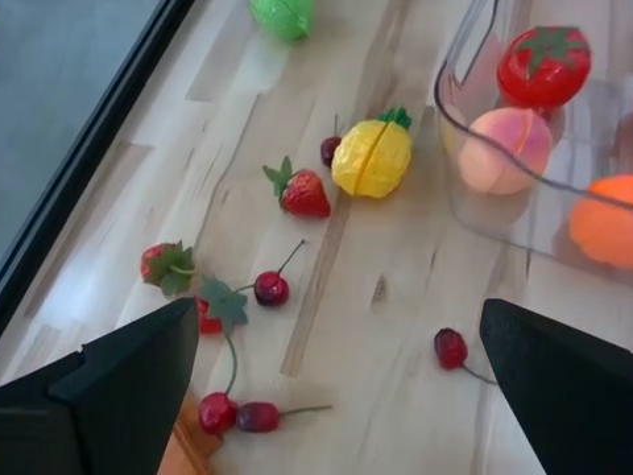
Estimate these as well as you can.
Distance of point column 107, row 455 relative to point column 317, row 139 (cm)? 30.1 cm
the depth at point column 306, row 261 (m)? 0.297 m
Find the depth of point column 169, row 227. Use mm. 336 mm
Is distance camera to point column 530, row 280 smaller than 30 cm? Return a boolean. True
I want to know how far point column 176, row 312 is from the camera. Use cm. 9.4 cm
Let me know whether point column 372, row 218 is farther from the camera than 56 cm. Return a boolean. False
